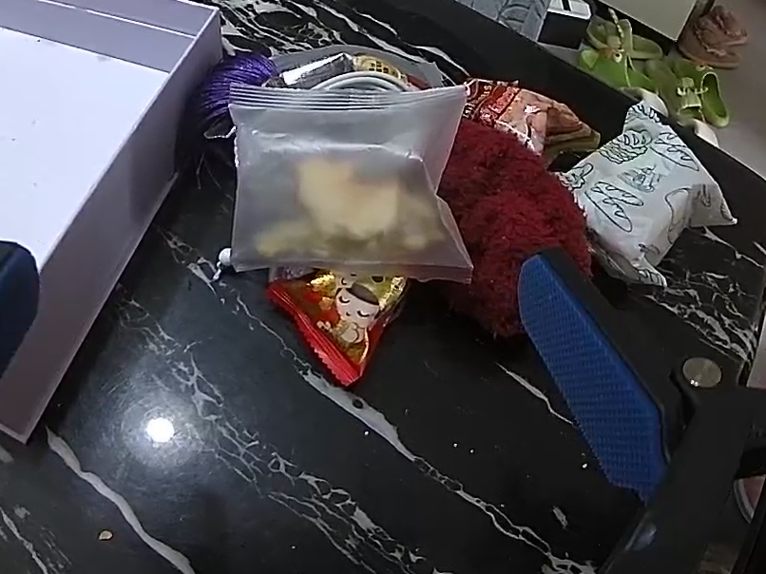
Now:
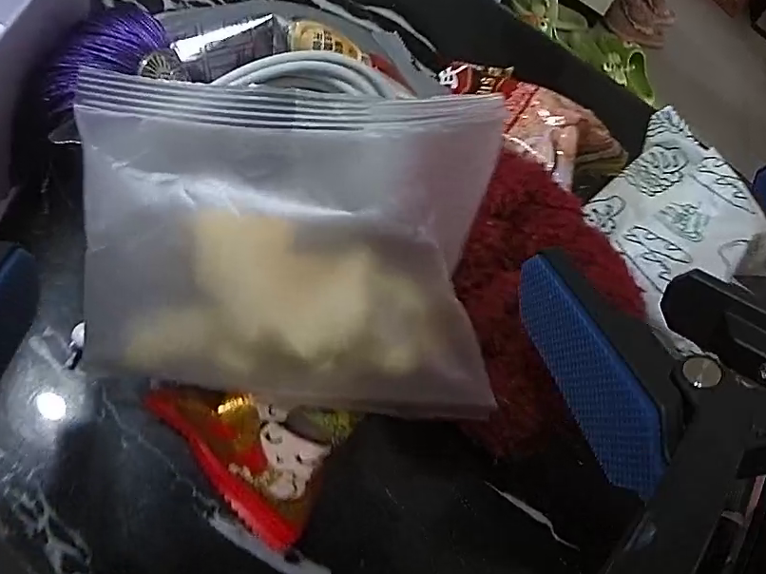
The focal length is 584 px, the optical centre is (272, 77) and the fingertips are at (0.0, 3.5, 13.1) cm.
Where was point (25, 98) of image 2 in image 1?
[185, 113]
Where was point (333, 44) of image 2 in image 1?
[381, 69]
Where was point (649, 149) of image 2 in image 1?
[624, 132]
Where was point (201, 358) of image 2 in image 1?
[302, 248]
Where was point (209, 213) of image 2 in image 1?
[308, 157]
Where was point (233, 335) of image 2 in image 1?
[320, 232]
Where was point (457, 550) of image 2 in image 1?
[476, 411]
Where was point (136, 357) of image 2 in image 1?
[264, 250]
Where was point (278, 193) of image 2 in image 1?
[345, 145]
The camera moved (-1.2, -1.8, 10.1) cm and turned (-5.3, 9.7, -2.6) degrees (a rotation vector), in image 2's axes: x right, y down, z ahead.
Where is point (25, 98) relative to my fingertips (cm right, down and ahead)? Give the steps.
Same point in image 1: (185, 113)
Lens distortion: too large to triangulate
Estimated depth ~ 17.1 cm
Right of the camera ~ -7.7 cm
Down from the camera ~ 0.7 cm
Offset = (right, down, depth) - fingertips = (-7.7, 0.7, 17.1) - (0.0, 3.5, 13.1) = (-7.7, -2.8, 4.0) cm
Would closing now pinch that exact spot? no
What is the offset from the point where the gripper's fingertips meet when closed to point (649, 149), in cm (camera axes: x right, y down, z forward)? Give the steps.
Same point in image 1: (624, 132)
Lens distortion: noticeable, but triangulation still works here
Corrected for the turn = (624, 132) rotated by (5.3, -9.7, 2.6) degrees = (498, 88)
Shift in x = 498 - 649 = -151 px
Pixels from centre = 498 - 272 = 226 px
Depth = (focal length * move right - pixels from centre * move ahead) / shift = (584 * (-1.2) - 226 * 10.1) / (-151) = (-700.8 - 2282.6) / (-151) = -2983.4 / (-151) = 19.8 cm
Right of the camera ~ 15.1 cm
Down from the camera ~ 2.9 cm
Offset = (right, down, depth) - fingertips = (15.1, 2.9, 19.8) - (0.0, 3.5, 13.1) = (15.1, -0.6, 6.7) cm
Would closing now pinch that exact spot? no
